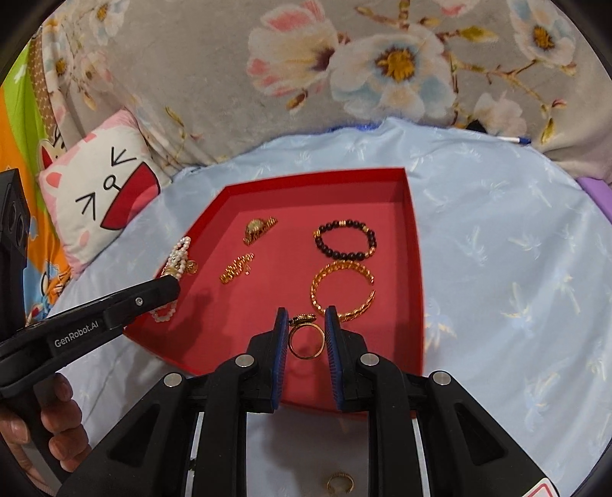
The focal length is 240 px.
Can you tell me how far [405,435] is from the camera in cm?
4.6

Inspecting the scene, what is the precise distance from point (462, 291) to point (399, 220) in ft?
0.35

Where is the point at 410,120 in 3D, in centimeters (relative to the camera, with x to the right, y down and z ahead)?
(19.3, -25.7, 36.2)

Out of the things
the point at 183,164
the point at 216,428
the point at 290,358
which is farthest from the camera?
the point at 183,164

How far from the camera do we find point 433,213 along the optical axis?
0.782 feet

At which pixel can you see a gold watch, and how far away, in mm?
[259, 228], 278 mm

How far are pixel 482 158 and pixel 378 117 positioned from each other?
20.7 cm

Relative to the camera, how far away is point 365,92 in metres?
0.34

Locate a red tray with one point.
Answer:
(414, 267)

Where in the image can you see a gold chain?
(236, 268)

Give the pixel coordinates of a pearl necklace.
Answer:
[177, 254]

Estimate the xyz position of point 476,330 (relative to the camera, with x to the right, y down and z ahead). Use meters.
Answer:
(0.132, 0.057, 0.144)

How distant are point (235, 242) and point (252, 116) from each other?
0.986ft

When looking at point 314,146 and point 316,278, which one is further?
point 314,146

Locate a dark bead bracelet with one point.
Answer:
[344,240]

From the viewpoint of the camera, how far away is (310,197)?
296 millimetres

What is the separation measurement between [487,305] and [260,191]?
0.29 meters

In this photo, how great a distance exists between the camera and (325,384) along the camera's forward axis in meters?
0.15

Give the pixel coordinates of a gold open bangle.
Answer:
(342,290)

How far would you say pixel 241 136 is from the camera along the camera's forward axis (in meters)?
0.46

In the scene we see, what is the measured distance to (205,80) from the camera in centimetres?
34.1

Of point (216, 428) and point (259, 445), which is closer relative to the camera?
point (216, 428)

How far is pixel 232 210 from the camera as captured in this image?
0.33m
